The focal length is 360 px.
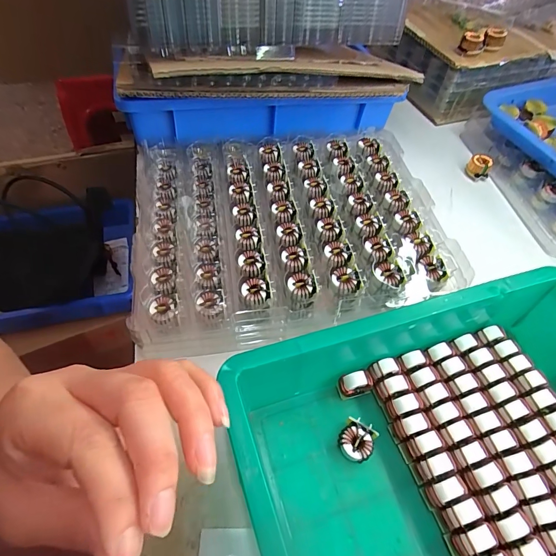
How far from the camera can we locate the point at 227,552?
246mm

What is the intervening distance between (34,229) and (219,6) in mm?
525

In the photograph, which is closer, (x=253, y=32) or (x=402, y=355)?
(x=402, y=355)

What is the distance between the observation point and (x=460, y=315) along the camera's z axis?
0.287 m

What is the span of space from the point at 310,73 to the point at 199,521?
0.459 metres

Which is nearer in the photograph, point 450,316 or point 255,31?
point 450,316

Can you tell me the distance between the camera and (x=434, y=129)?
1.870 ft

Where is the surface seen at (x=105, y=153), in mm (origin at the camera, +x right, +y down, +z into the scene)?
(-321, -231, 675)

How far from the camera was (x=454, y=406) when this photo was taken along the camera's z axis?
0.914 ft

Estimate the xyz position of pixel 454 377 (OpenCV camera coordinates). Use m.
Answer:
(0.142, 0.080, 0.293)

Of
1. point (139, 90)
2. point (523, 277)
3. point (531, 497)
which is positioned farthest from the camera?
point (139, 90)

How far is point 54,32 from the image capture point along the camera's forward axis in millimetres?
424

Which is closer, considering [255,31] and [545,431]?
[545,431]

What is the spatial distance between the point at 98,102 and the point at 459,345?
4.052 ft

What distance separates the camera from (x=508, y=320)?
33.0cm

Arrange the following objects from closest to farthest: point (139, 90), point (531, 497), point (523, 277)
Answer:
point (531, 497), point (523, 277), point (139, 90)

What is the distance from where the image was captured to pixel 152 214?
1.257 ft

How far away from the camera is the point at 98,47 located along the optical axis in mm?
409

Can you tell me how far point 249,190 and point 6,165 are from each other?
51.9 centimetres

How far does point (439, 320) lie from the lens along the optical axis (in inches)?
11.03

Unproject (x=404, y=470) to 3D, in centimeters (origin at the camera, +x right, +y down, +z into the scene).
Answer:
(9.6, 14.5, 27.4)

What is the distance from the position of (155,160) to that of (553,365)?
0.451 metres

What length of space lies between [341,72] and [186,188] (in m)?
0.231
